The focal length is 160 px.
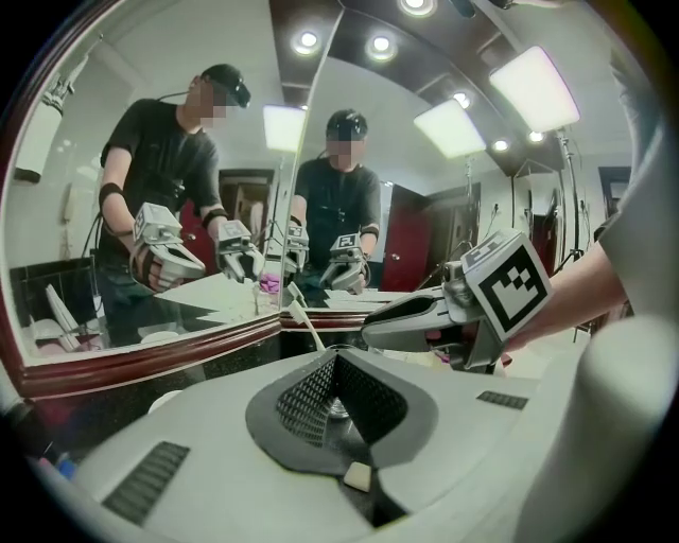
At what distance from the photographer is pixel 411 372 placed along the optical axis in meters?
0.071

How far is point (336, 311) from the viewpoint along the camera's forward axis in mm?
295

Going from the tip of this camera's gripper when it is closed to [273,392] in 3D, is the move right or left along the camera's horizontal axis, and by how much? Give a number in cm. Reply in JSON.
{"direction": "left", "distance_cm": 3.5}

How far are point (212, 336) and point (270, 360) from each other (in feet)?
0.398

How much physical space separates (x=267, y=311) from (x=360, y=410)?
0.212 m

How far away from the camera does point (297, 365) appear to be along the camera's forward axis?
3.33 inches

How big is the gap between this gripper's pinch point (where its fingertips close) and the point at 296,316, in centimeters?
12.2

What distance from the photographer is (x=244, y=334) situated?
0.671 ft

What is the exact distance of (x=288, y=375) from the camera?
0.235ft

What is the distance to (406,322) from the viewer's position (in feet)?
0.495

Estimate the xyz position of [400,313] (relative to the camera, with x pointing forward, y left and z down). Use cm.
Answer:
(20.3, -8.7, 6.2)

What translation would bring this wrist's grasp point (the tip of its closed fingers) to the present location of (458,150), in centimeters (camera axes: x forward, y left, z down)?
(64.1, -79.6, -83.1)

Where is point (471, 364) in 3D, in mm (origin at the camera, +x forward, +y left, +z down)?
(110, -127, 91)

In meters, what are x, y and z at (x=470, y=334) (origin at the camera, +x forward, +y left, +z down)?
(0.123, -0.131, 0.065)

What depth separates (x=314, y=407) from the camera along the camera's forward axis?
7.4 cm

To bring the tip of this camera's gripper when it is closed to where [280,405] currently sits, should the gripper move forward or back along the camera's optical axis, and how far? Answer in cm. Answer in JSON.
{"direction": "back", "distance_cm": 5.7}

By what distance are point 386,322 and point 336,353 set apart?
8.6cm

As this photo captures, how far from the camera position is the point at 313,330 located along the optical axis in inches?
8.61

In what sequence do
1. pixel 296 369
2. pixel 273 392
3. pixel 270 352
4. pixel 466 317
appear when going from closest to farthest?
pixel 273 392, pixel 296 369, pixel 466 317, pixel 270 352

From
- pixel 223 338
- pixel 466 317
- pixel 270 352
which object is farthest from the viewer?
pixel 270 352

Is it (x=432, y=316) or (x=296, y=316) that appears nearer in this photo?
(x=432, y=316)

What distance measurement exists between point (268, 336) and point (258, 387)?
207mm

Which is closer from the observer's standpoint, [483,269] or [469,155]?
[483,269]

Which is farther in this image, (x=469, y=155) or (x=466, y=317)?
(x=469, y=155)

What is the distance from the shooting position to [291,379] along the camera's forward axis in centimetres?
6.9

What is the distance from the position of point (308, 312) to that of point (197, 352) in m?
0.182

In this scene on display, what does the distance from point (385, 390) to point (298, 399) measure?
1.67 inches
